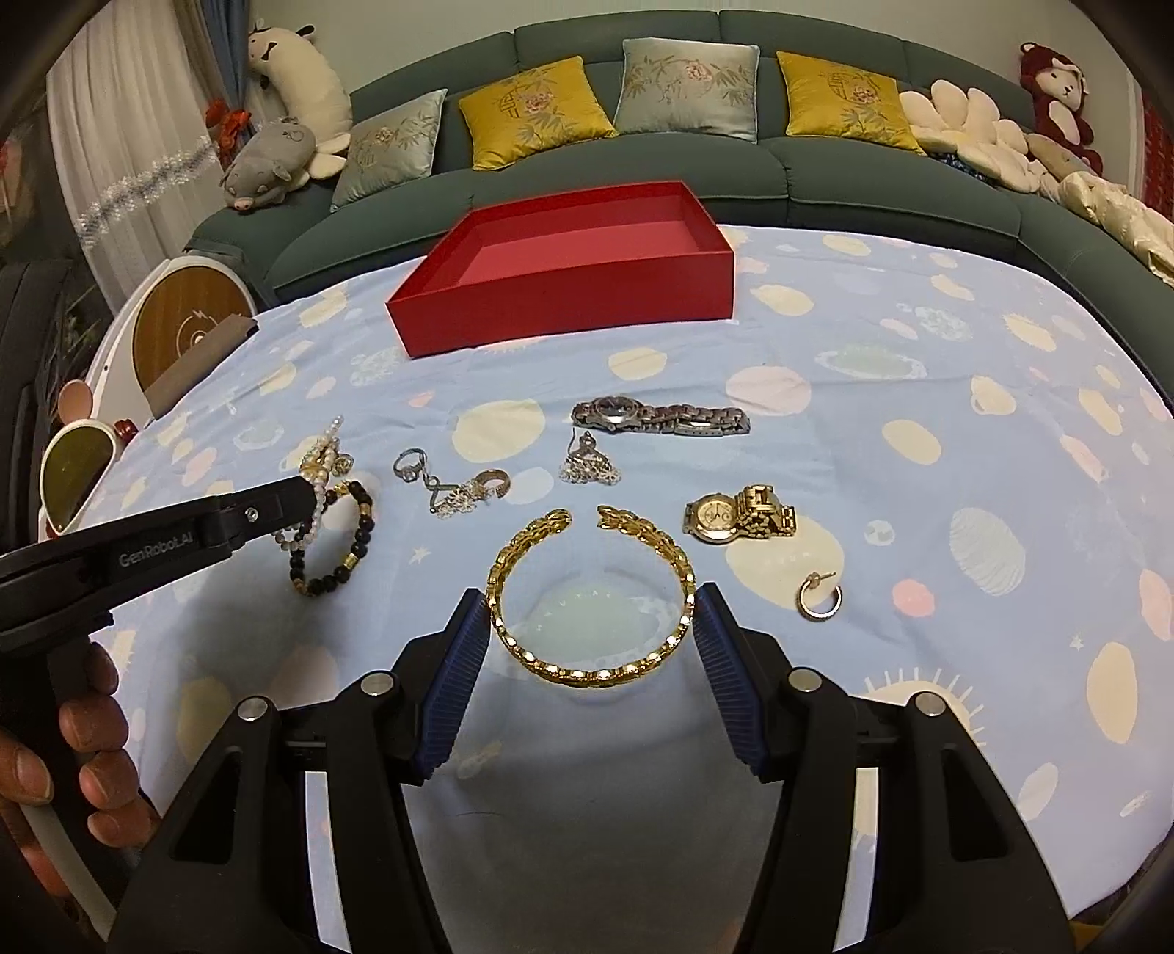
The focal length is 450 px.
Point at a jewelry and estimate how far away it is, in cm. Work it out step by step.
Pixel: (617, 412)
Edge pixels: (572, 412), (749, 419)
Apparent span = √((749 − 572)² + (419 − 412)²) = 177 px
Actual span ≈ 9.1 cm
Depth = focal length × actual span / apparent span = 450 × 9.1 / 177 = 23.1 cm
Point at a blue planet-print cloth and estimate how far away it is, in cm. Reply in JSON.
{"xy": [968, 452], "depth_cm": 17.6}
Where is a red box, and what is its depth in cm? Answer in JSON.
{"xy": [666, 263], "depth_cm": 25.7}
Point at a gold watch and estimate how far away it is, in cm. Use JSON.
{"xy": [719, 518], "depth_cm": 17.9}
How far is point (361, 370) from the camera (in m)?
0.33
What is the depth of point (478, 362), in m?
0.30
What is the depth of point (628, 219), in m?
0.44
